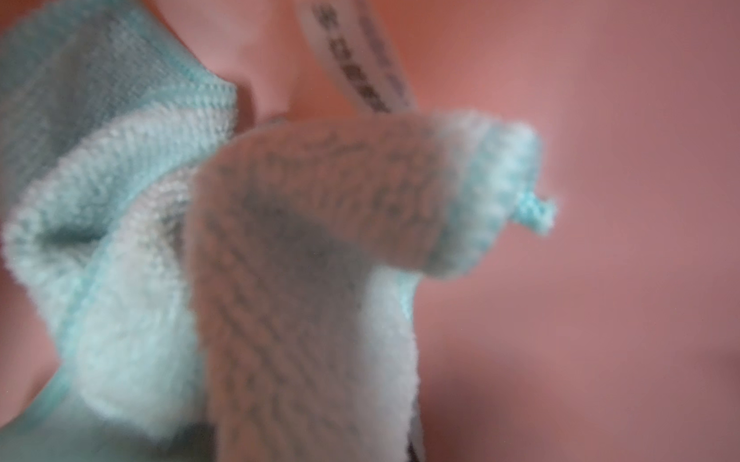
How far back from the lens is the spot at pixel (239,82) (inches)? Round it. It's 3 inches away.
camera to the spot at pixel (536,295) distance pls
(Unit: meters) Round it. Somewhere near 0.08 meters.
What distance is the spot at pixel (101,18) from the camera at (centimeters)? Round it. The depth is 6 centimeters.
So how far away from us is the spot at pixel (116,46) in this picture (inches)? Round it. 2 inches, roughly.
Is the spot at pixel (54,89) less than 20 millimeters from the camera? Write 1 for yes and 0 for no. 0
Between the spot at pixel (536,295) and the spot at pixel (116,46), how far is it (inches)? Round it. Looks like 4 inches.
